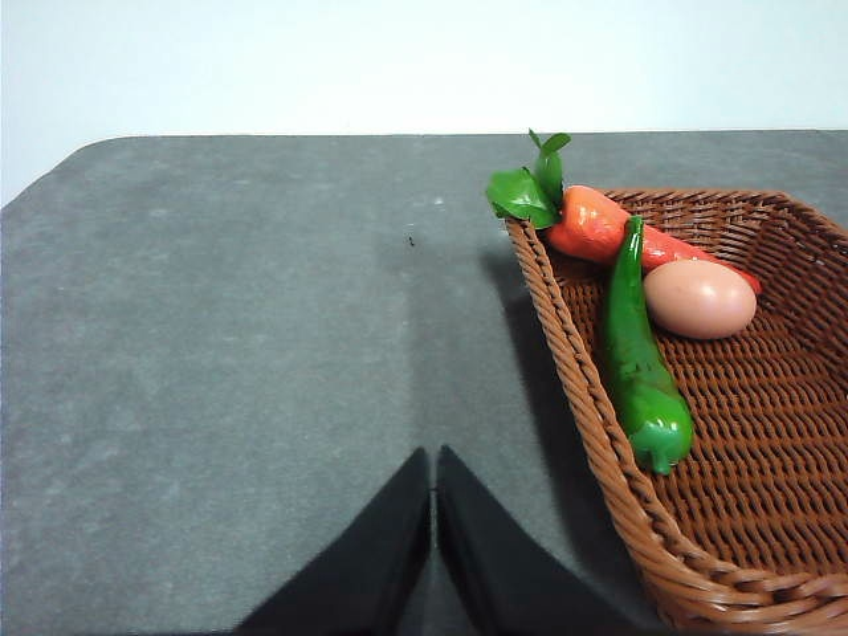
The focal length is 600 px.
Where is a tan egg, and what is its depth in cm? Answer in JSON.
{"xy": [698, 298], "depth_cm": 32.6}
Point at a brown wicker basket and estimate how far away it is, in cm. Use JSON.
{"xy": [737, 539], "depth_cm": 23.9}
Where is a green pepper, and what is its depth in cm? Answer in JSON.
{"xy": [652, 410], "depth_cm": 24.9}
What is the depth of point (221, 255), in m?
0.454
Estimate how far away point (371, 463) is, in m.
0.283
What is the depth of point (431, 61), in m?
0.673
